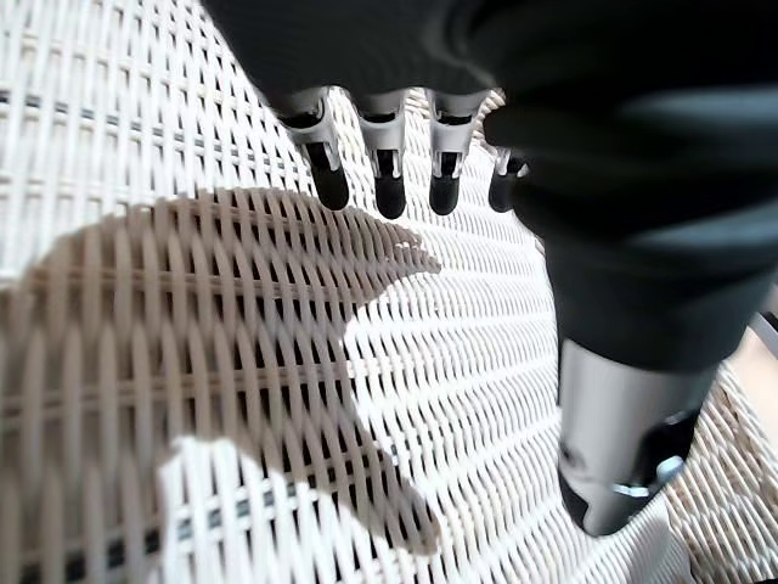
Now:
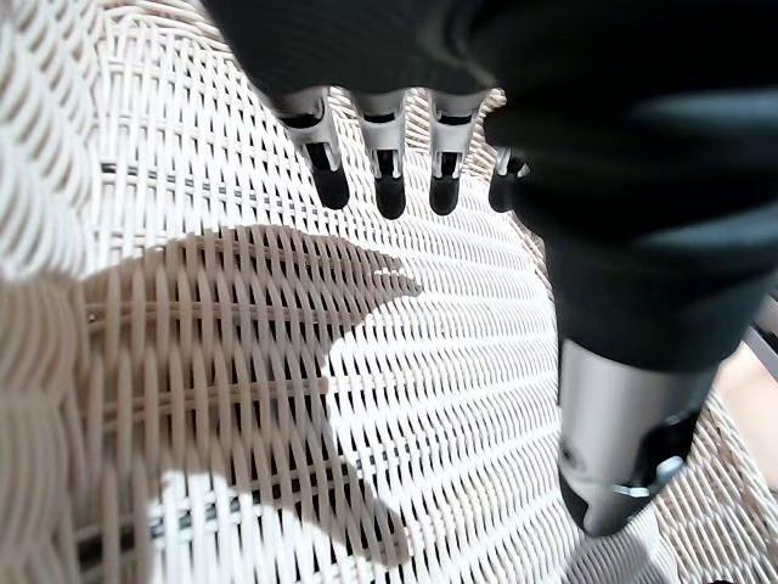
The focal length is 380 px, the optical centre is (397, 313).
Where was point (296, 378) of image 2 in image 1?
[308, 363]
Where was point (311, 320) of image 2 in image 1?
[322, 298]
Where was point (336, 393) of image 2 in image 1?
[352, 378]
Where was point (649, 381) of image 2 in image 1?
on the gripper
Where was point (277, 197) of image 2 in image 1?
[279, 160]
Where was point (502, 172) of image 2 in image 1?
on the gripper
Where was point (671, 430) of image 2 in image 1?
on the gripper
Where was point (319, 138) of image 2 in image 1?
on the gripper
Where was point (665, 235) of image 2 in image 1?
on the gripper
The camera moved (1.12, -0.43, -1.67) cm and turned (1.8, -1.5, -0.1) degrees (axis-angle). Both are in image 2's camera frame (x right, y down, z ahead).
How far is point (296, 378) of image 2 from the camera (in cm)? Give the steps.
Same point in image 1: (308, 363)
Lens distortion: small
With the camera's turn undone = (308, 363) rotated by (-1.8, 1.5, 0.1) degrees = (318, 375)
Shift in x = 318 - 296 = 22 px
Pixels from centre = 318 - 397 = -79 px
Depth = (focal length · move right - pixels from centre · move ahead) / shift = (380 · 1.12 - (-79) · (-1.67)) / 22 = (425.6 - 131.93) / 22 = 293.67 / 22 = 13.3 cm
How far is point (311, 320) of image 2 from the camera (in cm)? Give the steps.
Same point in image 1: (322, 298)
Lens distortion: small
With the camera's turn undone = (322, 298) rotated by (-1.8, 1.5, 0.1) degrees = (332, 310)
Shift in x = 332 - 311 = 21 px
Pixels from centre = 332 - 397 = -65 px
Depth = (focal length · move right - pixels from centre · move ahead) / shift = (380 · 1.12 - (-65) · (-1.67)) / 21 = (425.6 - 108.55) / 21 = 317.05 / 21 = 15.1 cm
